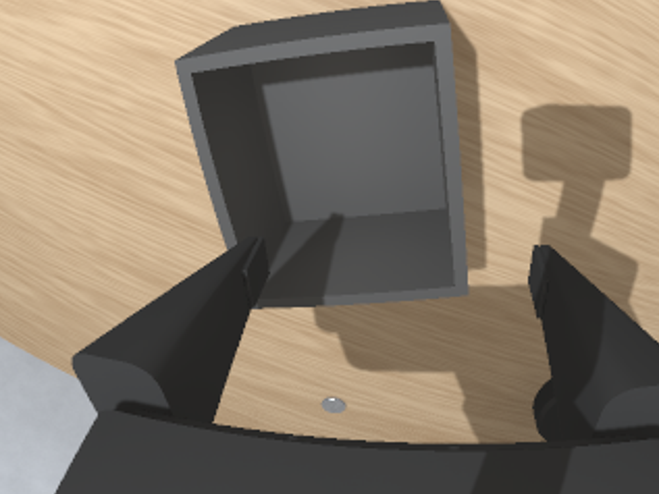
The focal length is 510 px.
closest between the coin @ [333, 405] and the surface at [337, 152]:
the surface at [337, 152]
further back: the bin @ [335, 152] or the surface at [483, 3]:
the bin @ [335, 152]
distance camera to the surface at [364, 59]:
23.3 cm
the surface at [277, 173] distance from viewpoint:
27.5 cm
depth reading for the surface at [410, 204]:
27.5 cm
